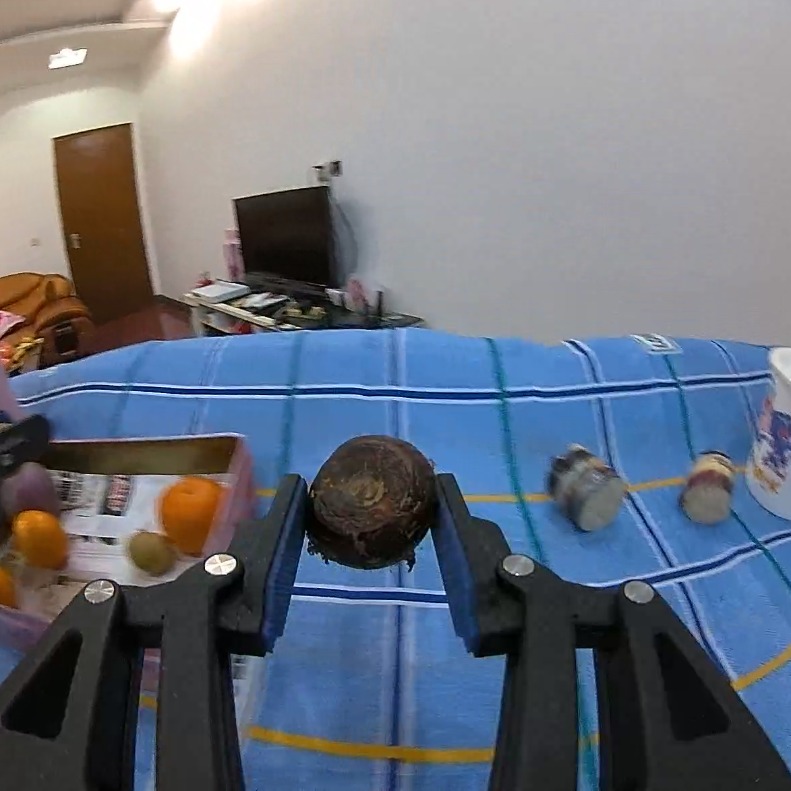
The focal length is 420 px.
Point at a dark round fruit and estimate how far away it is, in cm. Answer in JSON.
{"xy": [373, 493], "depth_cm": 10.5}
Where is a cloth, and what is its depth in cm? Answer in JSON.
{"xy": [377, 698], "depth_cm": 13.1}
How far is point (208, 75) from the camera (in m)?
2.070
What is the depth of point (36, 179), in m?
2.668
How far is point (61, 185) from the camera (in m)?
2.888
